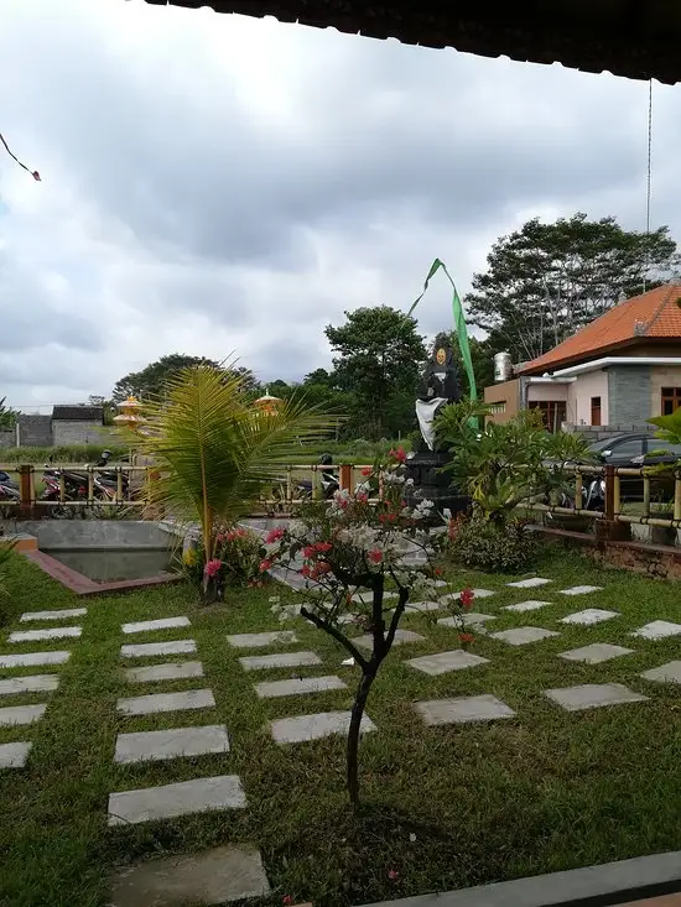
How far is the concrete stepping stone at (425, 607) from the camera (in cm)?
511.3
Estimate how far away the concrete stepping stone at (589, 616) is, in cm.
498.2
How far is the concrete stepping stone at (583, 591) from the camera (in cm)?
592.4
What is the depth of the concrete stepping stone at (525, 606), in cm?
539.6
